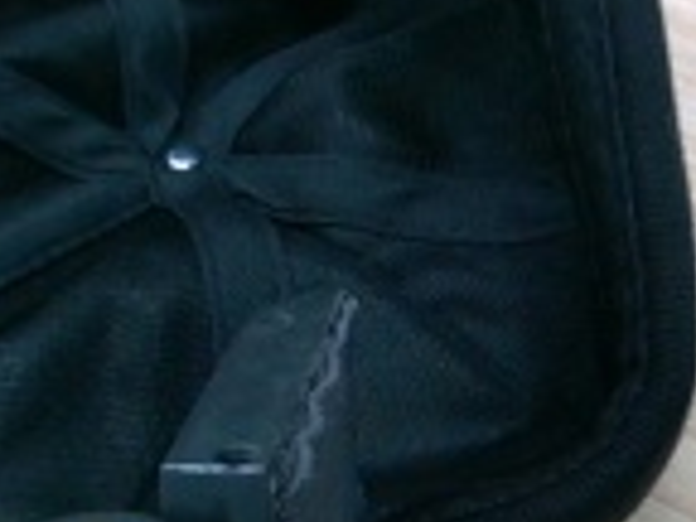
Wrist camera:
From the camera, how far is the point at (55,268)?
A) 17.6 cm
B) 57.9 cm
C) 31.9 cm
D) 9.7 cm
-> A)
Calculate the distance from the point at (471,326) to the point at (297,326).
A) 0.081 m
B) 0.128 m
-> A)
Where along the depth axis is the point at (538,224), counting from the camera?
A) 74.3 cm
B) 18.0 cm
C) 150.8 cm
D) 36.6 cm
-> B)
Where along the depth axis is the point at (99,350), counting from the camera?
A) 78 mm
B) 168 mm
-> B)
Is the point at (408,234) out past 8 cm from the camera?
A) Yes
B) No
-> A)
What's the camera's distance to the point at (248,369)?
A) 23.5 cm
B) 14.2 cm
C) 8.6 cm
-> C)
